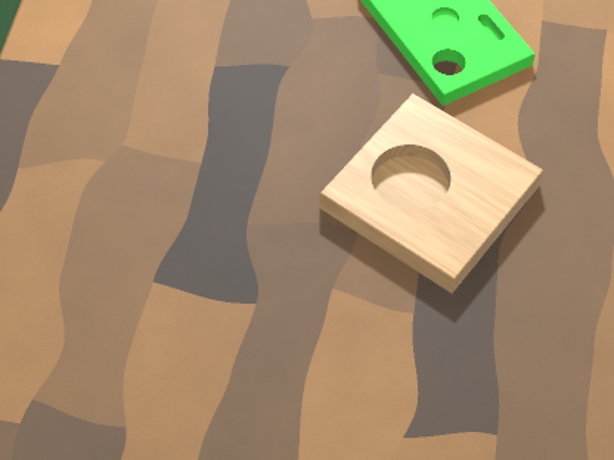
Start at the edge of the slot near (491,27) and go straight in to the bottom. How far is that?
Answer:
~0.2 inches
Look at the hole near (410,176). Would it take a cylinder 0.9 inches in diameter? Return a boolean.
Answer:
true
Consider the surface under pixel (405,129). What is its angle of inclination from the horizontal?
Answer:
~0 degrees
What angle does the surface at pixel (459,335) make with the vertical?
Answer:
~90 degrees
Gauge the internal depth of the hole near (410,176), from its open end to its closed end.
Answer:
~0.4 inches
